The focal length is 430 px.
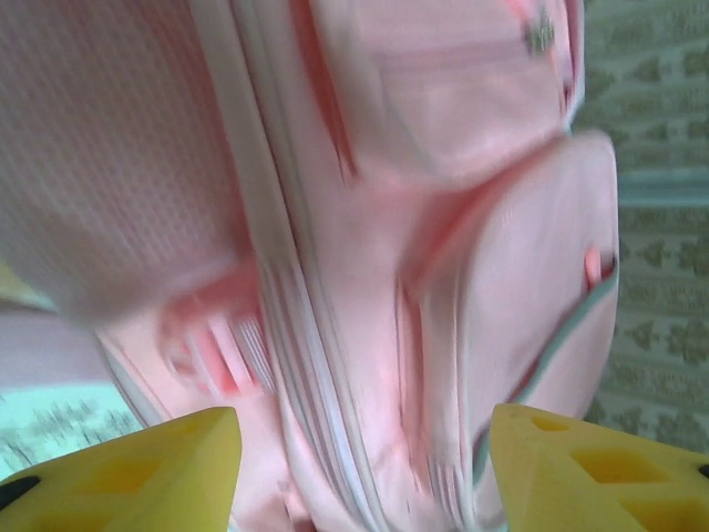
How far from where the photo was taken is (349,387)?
0.13 metres

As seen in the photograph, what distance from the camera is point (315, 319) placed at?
0.377ft

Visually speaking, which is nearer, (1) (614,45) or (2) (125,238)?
(2) (125,238)

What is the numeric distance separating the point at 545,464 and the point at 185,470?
57 mm

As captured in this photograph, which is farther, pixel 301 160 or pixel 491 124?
pixel 491 124

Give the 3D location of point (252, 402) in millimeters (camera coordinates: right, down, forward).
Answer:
(-34, 43, 136)

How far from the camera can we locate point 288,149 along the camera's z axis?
0.10 m

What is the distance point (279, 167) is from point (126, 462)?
65 millimetres

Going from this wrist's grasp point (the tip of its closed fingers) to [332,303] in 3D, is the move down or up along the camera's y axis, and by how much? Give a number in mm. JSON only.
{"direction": "up", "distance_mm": 25}

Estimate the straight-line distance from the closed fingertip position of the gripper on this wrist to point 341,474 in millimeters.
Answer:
59

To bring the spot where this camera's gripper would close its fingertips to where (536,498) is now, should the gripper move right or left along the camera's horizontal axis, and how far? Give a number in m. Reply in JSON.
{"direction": "right", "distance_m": 0.028}

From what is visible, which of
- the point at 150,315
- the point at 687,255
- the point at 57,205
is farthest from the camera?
the point at 687,255

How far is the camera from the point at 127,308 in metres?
0.12

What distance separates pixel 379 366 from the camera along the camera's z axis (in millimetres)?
137

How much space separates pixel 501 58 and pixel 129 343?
14.5 cm

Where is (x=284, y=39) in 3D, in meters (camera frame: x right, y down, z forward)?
(-0.015, -0.047, 0.089)

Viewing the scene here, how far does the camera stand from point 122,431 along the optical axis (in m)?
0.18

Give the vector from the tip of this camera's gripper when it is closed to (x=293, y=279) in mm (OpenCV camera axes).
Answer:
(-18, -31, 15)

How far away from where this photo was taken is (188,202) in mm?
108

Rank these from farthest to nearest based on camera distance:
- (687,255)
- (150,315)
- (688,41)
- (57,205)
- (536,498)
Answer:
(687,255)
(688,41)
(150,315)
(57,205)
(536,498)

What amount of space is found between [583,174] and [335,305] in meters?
0.16

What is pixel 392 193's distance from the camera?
0.402ft

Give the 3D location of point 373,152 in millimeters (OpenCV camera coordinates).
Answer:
(4, -29, 109)

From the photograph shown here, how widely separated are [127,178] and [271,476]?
115mm

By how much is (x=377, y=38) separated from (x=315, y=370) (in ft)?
0.28

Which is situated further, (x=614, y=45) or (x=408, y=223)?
(x=614, y=45)

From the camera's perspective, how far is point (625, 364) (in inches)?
27.52
